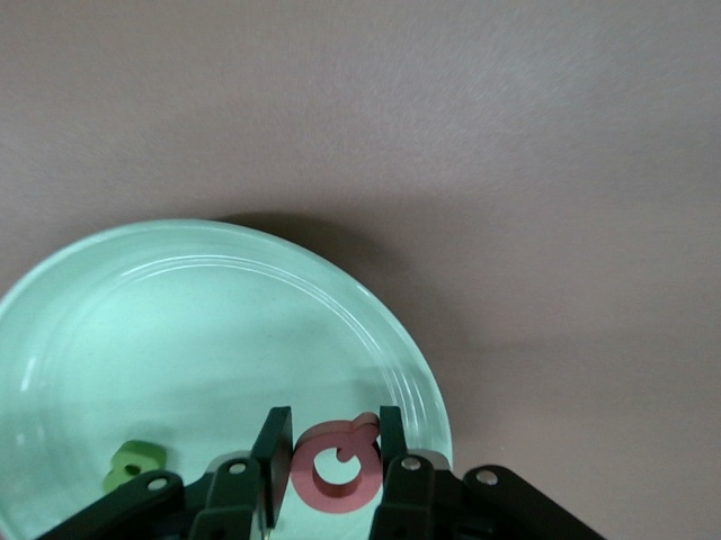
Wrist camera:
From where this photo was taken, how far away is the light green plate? 18.6 cm
